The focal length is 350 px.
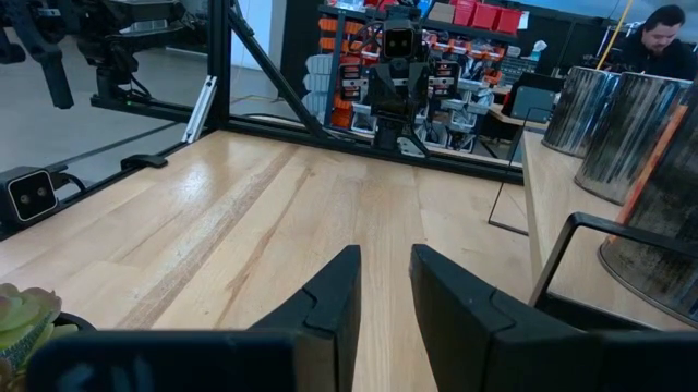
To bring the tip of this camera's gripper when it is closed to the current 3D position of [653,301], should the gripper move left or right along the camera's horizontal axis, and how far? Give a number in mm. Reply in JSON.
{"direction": "right", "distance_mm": 121}

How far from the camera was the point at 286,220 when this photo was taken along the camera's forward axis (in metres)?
0.457

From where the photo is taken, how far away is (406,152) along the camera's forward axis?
752 mm

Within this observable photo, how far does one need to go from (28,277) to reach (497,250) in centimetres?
50.3

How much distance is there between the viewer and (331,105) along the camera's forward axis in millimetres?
2607

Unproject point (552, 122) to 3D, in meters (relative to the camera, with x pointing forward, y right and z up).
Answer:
(0.409, 0.237, 0.087)

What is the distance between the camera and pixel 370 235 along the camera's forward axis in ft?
1.493

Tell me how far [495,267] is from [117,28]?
2.519ft

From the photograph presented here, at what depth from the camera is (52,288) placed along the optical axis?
29.5 centimetres

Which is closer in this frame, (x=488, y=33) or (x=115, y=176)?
(x=115, y=176)

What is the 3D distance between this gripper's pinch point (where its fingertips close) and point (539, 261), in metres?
0.106

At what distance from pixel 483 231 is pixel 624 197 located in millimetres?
265

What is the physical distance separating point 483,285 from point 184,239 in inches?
14.76

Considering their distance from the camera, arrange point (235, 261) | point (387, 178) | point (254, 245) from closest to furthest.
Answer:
point (235, 261) → point (254, 245) → point (387, 178)

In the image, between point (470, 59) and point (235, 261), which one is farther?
point (470, 59)

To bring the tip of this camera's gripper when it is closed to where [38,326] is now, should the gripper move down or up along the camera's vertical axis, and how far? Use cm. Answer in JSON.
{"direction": "down", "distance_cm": 4.9}

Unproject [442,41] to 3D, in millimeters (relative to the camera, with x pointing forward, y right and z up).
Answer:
(2045, 542, 904)

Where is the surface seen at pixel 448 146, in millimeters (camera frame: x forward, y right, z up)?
(2277, 643, 327)

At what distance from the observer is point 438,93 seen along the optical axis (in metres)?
0.561

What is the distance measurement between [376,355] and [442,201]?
0.356 metres

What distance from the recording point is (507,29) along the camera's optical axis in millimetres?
1981

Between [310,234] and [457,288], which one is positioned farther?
[310,234]

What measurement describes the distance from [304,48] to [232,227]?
341.6 centimetres

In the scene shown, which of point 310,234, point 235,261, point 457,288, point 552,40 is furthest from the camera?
point 552,40

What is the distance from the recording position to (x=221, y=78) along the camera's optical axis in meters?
0.708

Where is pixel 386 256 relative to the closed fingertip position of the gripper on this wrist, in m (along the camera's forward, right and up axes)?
(0.307, 0.034, -0.051)

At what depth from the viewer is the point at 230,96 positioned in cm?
73.9
